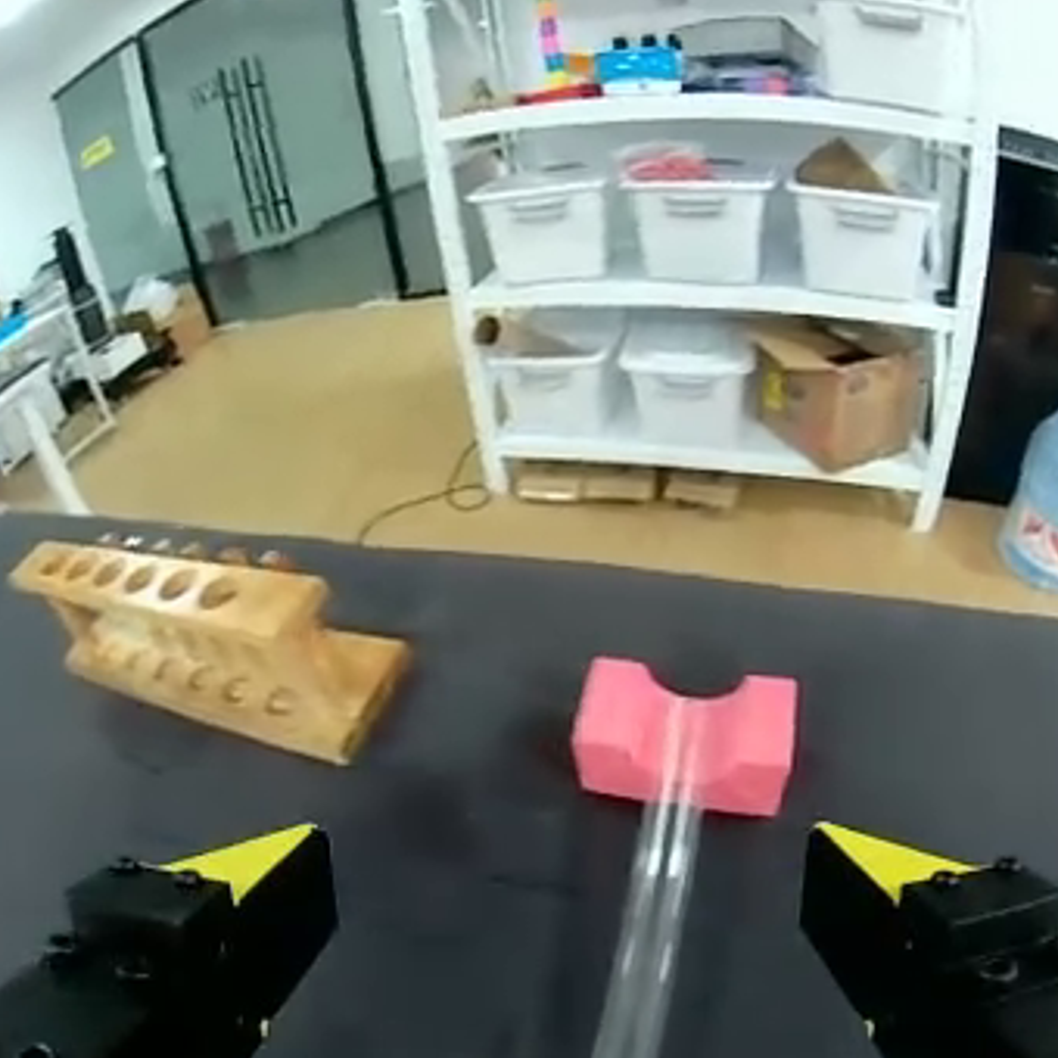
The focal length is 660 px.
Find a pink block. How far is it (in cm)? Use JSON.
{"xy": [745, 732], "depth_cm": 23.3}
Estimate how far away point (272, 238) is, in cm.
314.8
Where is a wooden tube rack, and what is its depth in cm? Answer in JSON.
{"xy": [234, 673], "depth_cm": 30.5}
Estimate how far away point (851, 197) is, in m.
0.999
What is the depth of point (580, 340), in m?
1.562
